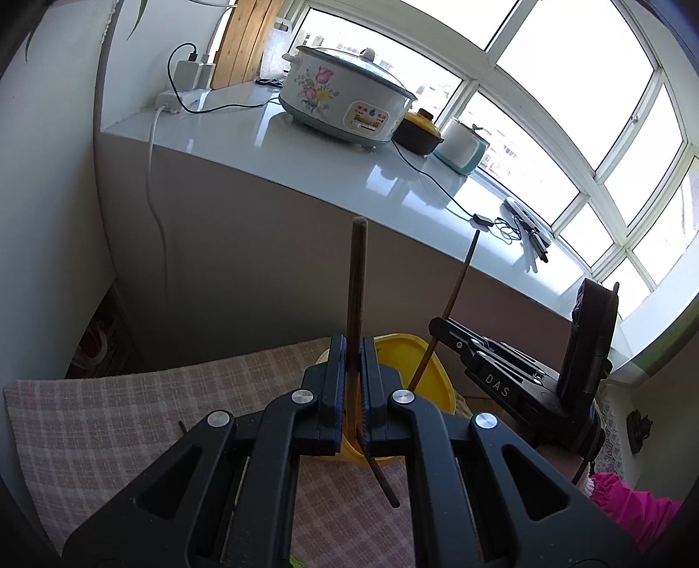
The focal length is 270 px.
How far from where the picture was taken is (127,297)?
0.43 m

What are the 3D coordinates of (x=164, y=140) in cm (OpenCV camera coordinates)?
(-23.0, -16.7, 24.4)

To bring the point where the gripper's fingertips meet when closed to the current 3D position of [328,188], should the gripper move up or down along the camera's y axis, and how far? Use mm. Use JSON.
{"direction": "up", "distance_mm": 144}

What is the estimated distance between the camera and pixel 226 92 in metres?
0.45

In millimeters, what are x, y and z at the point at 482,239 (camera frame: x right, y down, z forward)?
(249, -68, 460)

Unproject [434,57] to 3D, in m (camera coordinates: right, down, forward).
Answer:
(0.296, -0.767, 0.681)

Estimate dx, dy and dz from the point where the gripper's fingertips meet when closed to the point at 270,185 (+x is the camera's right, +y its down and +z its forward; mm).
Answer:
(-89, -137, 151)

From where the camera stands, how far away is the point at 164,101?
10.99 inches

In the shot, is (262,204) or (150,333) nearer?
(262,204)

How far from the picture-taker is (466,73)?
69.5cm

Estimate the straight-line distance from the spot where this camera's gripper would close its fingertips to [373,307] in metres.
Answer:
0.28

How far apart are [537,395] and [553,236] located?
1482 mm

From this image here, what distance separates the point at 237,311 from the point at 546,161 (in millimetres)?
1351

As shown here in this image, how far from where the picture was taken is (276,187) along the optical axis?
284mm

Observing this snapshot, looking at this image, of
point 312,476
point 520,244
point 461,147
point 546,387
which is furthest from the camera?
point 461,147

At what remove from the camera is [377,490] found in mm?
266

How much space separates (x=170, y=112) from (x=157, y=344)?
1.723ft

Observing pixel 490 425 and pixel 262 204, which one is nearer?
pixel 490 425

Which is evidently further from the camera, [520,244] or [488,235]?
[520,244]

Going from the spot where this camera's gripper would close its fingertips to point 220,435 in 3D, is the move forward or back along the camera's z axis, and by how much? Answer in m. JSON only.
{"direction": "back", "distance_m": 0.074}

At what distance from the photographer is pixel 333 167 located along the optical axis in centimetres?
36.9

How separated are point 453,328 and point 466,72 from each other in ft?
3.17

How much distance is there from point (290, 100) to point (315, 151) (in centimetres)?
13.7

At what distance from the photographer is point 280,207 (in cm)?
30.0

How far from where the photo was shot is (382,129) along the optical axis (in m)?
0.45

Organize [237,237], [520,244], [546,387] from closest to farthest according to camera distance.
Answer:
1. [546,387]
2. [237,237]
3. [520,244]

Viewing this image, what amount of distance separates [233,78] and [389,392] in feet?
2.39
